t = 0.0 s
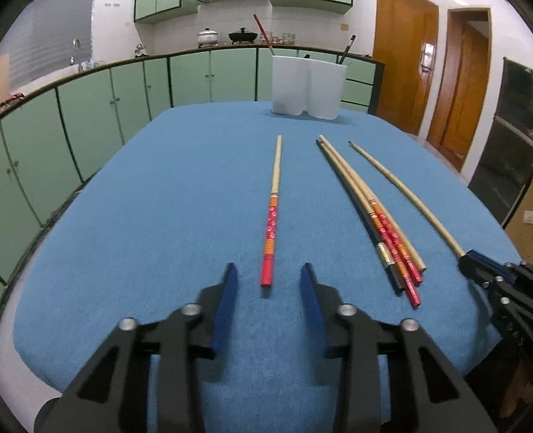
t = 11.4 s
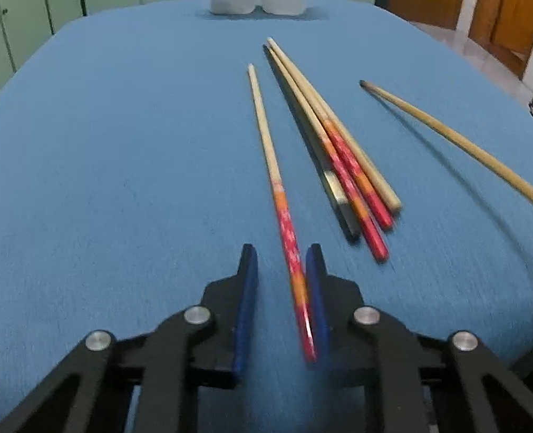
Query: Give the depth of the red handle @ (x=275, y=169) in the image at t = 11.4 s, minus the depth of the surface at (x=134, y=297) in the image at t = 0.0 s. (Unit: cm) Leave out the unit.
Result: 6.5
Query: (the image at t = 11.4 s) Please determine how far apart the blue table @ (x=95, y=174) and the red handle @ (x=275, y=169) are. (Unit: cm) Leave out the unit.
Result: 10.7
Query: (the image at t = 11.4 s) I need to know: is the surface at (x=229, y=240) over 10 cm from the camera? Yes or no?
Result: yes
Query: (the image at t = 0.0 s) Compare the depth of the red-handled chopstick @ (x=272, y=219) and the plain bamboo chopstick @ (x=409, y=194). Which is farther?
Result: plain bamboo chopstick
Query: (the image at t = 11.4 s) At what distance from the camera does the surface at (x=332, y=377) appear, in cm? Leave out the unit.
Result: 6.9
